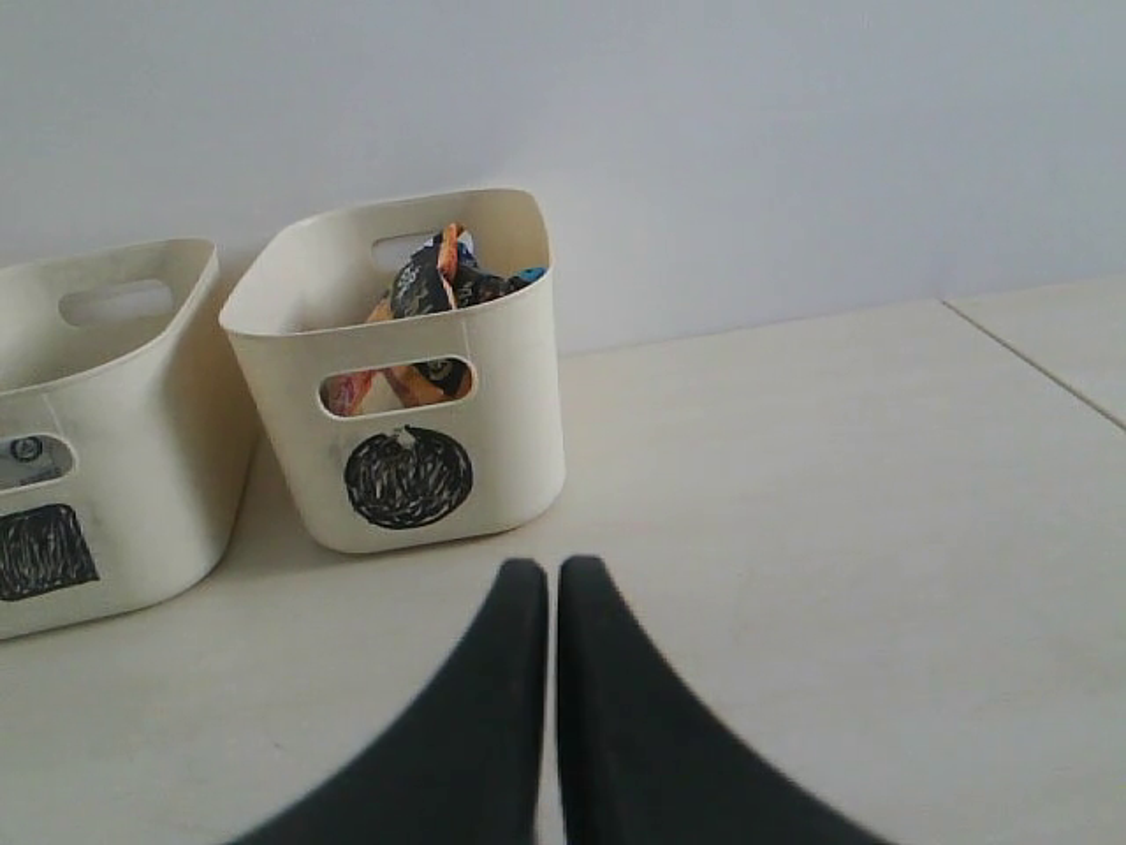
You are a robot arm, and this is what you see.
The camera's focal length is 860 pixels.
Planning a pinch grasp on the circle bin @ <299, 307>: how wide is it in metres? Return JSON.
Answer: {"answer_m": 0.158}
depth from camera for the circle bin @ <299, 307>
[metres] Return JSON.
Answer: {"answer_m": 0.596}
